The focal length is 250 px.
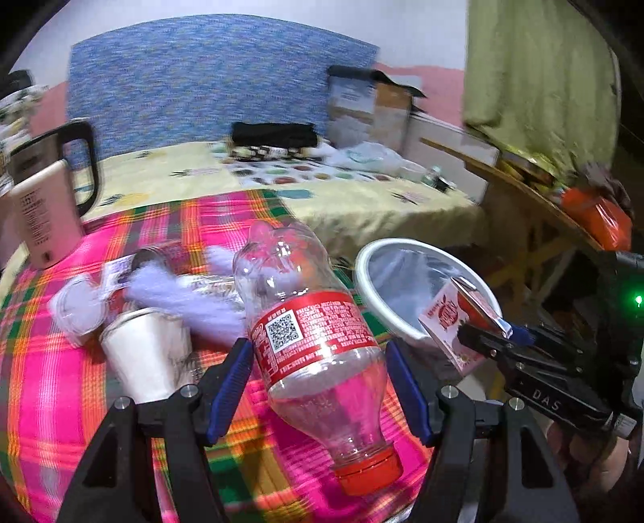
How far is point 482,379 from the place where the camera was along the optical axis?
0.769 metres

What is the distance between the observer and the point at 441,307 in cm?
19.2

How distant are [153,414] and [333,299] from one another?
0.287ft

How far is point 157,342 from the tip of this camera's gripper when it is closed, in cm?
10.5

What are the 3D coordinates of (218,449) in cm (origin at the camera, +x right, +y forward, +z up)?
(-7.3, 13.9, -12.6)

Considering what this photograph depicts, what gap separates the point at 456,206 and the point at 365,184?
0.403m

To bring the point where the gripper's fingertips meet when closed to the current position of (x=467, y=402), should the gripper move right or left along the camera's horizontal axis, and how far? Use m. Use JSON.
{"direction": "right", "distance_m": 0.050}

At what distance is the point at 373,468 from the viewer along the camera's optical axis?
0.075m

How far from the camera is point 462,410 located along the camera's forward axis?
0.199 ft

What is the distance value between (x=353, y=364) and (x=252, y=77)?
4.952 ft

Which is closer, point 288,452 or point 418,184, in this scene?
point 288,452

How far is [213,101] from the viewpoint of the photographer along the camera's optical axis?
1.008 meters

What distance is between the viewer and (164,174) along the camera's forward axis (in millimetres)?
766

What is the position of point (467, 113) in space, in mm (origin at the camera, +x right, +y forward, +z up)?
(714, 830, 786)

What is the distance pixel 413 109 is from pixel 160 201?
142.8 cm

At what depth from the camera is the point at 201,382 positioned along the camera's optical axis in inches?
3.14

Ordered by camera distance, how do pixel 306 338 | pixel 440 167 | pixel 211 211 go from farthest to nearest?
pixel 440 167
pixel 211 211
pixel 306 338

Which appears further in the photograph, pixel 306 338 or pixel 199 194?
pixel 199 194

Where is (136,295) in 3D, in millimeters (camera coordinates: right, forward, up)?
(-144, 157, -15)

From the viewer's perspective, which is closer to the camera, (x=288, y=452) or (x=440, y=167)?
(x=288, y=452)

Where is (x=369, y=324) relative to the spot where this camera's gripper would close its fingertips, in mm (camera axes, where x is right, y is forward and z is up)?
(56, 133, -16)

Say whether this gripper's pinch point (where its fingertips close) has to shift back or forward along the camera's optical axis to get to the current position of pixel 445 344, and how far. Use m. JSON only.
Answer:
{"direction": "forward", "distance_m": 0.057}

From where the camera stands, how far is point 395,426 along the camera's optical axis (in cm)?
17.4

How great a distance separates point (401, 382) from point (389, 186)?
1.004 meters

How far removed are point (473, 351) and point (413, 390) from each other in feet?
0.422

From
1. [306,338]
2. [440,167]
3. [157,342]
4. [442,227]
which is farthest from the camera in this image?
[440,167]

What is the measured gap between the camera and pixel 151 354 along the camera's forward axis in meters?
0.126
